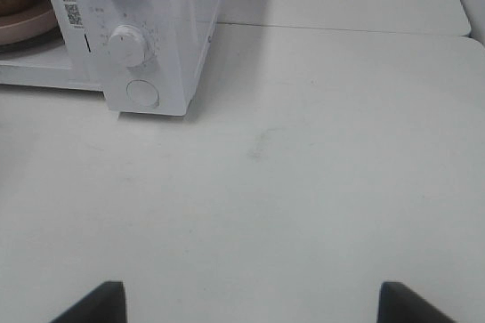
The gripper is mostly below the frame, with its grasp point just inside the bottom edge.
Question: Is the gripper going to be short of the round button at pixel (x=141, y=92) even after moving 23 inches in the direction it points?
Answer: no

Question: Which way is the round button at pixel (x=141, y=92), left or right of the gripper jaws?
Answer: left

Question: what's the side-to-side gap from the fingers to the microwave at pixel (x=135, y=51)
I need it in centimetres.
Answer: 10.9 centimetres left

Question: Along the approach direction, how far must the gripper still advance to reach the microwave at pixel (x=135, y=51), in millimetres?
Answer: 365 millimetres

